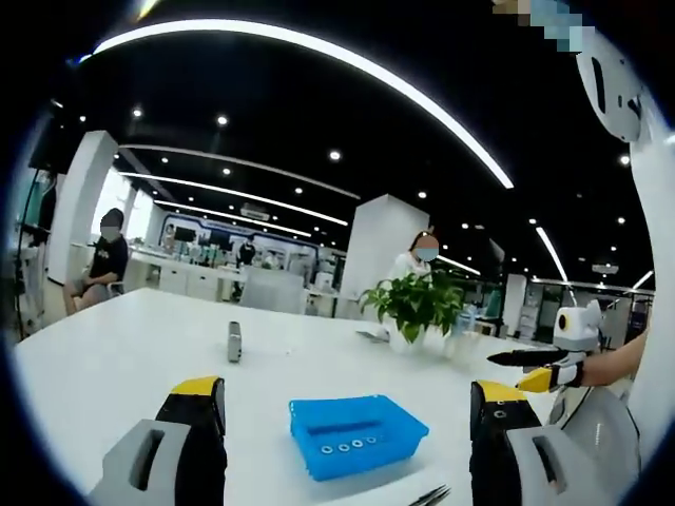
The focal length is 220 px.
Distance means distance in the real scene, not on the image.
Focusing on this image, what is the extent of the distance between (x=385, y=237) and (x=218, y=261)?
382.9 centimetres

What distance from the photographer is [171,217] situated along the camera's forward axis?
4.51m

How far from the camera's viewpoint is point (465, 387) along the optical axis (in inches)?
20.17

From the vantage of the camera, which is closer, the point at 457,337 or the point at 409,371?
the point at 409,371

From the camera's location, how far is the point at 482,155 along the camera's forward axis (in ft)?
5.63

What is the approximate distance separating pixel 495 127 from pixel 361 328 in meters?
2.19

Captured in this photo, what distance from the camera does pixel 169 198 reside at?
4270mm

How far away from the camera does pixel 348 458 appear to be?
7.24 inches

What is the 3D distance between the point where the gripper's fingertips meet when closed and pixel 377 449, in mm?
172

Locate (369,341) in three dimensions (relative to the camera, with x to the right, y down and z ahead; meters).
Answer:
(0.082, 0.285, 0.919)

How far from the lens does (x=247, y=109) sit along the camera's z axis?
1938 mm

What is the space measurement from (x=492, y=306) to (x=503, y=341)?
14.14 inches

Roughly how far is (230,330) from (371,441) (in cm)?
39.4

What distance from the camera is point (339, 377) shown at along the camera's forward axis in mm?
504

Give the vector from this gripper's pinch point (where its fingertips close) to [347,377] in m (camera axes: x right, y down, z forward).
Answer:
(-0.011, 0.199, 0.396)

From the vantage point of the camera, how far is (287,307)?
1703 millimetres

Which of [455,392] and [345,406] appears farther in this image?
[455,392]

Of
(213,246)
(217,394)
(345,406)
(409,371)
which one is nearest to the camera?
(217,394)

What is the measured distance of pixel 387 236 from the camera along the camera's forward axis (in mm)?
3203

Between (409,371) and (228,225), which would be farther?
(228,225)

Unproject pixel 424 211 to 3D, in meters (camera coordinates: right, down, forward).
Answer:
(1.353, -1.147, 3.806)

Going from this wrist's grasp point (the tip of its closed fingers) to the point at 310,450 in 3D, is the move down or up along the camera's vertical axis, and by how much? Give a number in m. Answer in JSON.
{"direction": "down", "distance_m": 0.128}

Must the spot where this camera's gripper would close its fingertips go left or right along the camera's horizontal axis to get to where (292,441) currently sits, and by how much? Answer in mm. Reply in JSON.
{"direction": "left", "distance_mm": 85}

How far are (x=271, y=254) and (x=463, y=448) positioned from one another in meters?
5.30

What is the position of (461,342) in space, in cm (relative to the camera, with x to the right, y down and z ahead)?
(37.7, 23.1, 66.6)

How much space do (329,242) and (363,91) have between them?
3.88m

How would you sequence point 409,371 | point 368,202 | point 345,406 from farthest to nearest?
point 368,202
point 409,371
point 345,406
